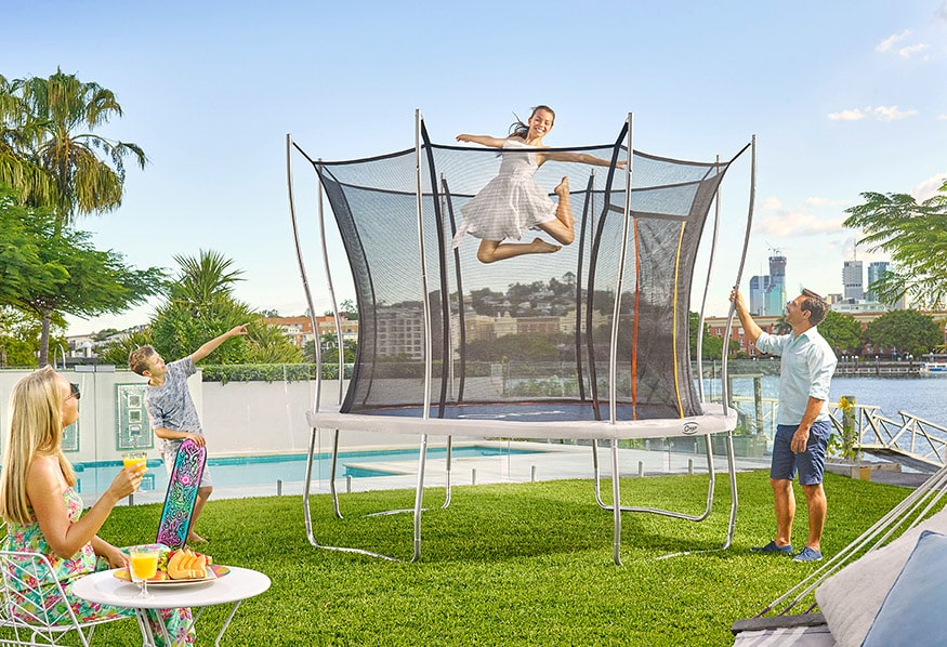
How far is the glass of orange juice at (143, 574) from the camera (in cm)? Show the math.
Opposite edges: (145, 546), (144, 597)
Physical size ≈ 12.7 cm
Size in the image = √((145 - 144)² + (597 - 546)²) = 51 px
Focal length ≈ 950 px
Distance = focal length · physical size / size in the image = 950 · 12.7 / 51 = 236.6 cm
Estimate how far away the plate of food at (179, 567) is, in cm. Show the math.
Opposite edges: (127, 567), (228, 575)
Physical size ≈ 26.5 cm
Size in the image = √((228 - 127)² + (575 - 567)²) = 101 px
Distance = focal length · physical size / size in the image = 950 · 26.5 / 101 = 249.3 cm
